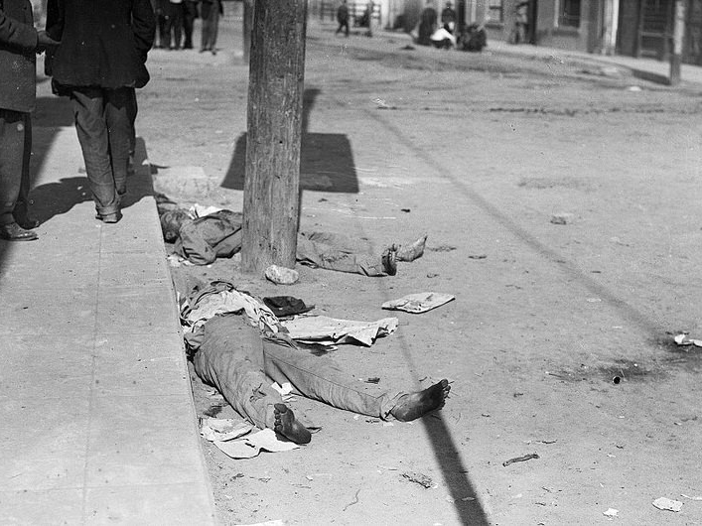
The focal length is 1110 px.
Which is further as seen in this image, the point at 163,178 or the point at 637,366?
the point at 163,178

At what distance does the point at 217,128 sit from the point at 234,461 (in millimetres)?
9260

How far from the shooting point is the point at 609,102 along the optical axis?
16937mm

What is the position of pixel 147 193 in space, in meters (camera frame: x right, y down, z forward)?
(-1.39, -0.48, 7.58)

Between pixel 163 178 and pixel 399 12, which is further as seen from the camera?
pixel 399 12

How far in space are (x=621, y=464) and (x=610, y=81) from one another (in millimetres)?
17969

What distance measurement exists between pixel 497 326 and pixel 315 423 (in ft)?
5.54

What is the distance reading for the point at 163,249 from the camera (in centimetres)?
596

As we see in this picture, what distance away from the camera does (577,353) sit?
17.6 ft

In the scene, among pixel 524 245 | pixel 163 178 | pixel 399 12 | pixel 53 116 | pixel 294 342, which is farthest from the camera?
pixel 399 12

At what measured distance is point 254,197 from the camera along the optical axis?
6729 millimetres

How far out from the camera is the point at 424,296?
245 inches

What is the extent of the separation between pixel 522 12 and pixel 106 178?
95.1 feet

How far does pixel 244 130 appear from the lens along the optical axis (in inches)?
497

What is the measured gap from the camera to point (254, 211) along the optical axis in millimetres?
6741

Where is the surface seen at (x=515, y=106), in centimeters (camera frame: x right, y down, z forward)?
(240, -228, 1619)

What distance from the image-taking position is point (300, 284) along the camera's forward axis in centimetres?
658

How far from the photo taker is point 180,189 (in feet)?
29.6

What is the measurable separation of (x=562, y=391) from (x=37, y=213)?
11.4ft

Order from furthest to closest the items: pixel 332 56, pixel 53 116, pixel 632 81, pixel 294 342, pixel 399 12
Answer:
pixel 399 12 > pixel 332 56 > pixel 632 81 > pixel 53 116 > pixel 294 342

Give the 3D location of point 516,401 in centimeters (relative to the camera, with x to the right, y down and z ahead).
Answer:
(70, 59, 472)

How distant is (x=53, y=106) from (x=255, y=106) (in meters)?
8.43

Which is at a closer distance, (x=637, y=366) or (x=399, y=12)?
(x=637, y=366)
